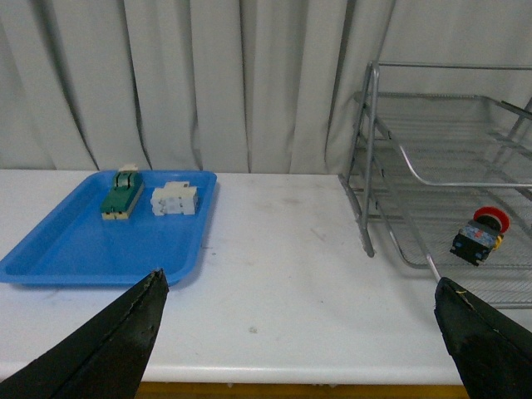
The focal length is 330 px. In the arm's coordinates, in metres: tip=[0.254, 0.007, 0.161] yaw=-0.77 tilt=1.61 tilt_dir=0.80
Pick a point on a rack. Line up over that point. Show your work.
Rack: at (391, 141)
Spot straight below the gripper: below the picture
Error right in the picture ≈ 0.158 m
Error up in the picture ≈ 0.338 m
Picture right, in the arm's axes = (cos(yaw), sin(yaw)) = (cos(-0.77), sin(-0.77)) = (0.718, -0.696)
Picture up, in the arm's axes = (-sin(yaw), cos(yaw)) = (0.696, 0.718)
Move = error right × picture right + error up × picture up = 0.158 × (0.718, -0.696) + 0.338 × (0.696, 0.718) = (0.349, 0.133) m
Target = tip + move = (0.254, 0.007) + (0.349, 0.133) = (0.603, 0.140) m
Distance to move = √(0.349² + 0.133²) = 0.373 m
Lined up before the move (within 0.02 m)? 0.373 ≥ 0.02, so no
